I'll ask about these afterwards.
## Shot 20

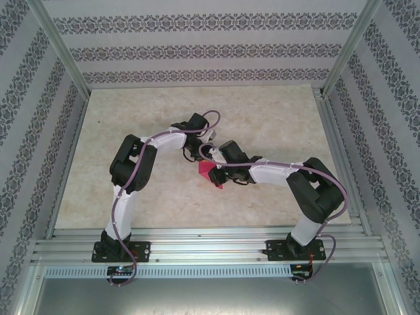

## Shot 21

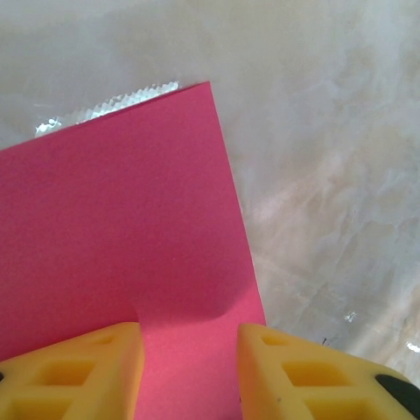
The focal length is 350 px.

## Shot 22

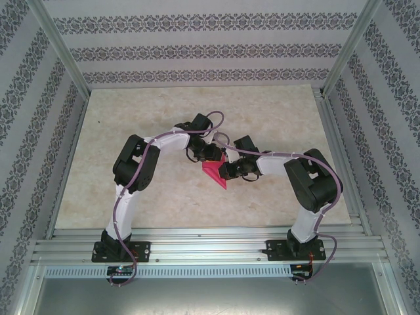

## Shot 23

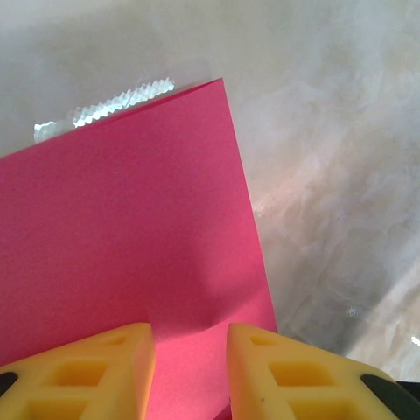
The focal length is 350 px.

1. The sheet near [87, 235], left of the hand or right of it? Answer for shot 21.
Left, I think.
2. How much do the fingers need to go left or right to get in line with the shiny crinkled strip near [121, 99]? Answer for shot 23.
Roughly 0.015 m to the left for the shiny crinkled strip near [121, 99].
